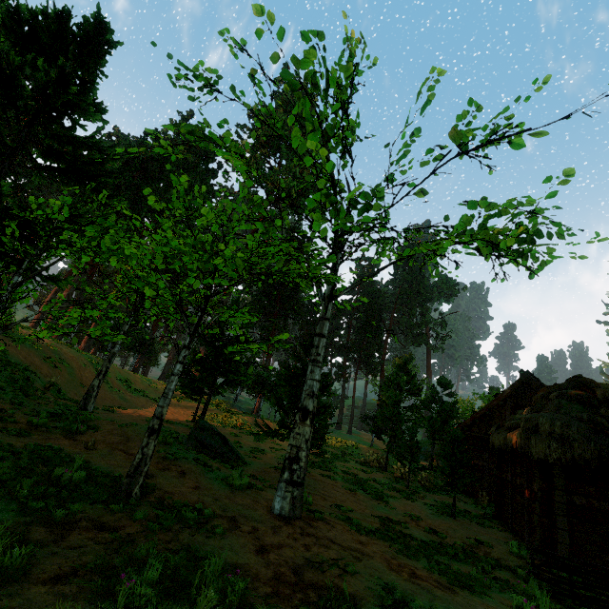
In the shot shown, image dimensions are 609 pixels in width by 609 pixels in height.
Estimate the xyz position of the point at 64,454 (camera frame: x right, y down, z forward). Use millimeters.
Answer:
(-6100, 3805, 7730)

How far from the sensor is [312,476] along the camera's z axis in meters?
15.1

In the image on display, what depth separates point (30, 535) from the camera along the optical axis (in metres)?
4.33

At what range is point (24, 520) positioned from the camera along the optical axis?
461 centimetres

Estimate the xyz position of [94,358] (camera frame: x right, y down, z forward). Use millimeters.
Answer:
(-17657, 4524, 25625)

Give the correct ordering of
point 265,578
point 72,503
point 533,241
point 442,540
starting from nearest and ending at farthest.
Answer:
1. point 265,578
2. point 72,503
3. point 533,241
4. point 442,540

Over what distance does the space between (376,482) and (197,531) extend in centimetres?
1503

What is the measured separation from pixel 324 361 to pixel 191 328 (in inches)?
300

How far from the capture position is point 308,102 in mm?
7418

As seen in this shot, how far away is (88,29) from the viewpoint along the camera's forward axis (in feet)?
35.3

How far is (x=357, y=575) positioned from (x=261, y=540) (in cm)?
184

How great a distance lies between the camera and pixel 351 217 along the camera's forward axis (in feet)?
28.5

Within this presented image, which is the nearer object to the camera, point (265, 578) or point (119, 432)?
point (265, 578)

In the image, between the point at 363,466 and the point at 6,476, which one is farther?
the point at 363,466

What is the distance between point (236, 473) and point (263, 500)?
3.59 feet

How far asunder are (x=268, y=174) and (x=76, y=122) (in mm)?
34320

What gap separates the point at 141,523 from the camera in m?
5.28

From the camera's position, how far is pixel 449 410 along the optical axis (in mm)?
28672

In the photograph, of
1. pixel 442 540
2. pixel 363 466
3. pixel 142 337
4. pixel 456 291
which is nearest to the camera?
pixel 442 540

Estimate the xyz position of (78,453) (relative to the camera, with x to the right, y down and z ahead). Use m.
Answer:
(-6.05, 3.99, 8.15)

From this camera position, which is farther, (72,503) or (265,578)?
(72,503)

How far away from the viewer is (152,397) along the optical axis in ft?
92.0

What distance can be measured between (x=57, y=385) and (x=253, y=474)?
14323 mm
